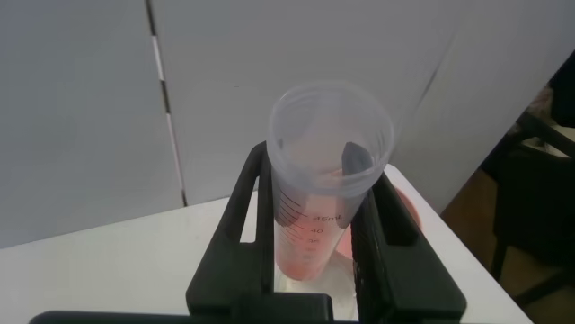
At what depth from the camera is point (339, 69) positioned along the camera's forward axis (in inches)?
14.76

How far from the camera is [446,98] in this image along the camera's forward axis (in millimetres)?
516

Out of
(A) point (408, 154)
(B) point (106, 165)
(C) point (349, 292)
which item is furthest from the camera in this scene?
(A) point (408, 154)

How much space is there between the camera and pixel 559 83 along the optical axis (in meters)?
0.692

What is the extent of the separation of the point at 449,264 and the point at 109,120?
19.24 inches

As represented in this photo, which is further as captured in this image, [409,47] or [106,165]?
[409,47]

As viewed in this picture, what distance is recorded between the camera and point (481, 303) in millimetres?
396

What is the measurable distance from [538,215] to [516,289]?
0.407m

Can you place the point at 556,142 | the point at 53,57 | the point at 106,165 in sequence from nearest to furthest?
the point at 53,57
the point at 106,165
the point at 556,142

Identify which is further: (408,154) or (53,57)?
(408,154)

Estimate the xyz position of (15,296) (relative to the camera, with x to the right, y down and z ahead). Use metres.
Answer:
(-0.306, 0.148, 0.328)

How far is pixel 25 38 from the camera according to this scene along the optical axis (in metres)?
0.229

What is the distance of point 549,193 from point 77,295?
3.476 feet

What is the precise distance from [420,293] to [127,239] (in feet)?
1.361

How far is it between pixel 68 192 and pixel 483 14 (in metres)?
0.595

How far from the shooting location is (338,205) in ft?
0.308

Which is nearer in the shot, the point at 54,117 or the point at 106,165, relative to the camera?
the point at 54,117

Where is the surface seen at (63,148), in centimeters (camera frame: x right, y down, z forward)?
(-23.3, -1.8, 30.3)

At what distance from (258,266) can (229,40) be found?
0.272m

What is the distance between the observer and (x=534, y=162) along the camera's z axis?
780 millimetres

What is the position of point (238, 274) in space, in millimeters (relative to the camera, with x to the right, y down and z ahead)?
(-11, 26, 70)

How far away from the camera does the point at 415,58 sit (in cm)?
41.5

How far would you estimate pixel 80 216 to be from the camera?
1.231 feet
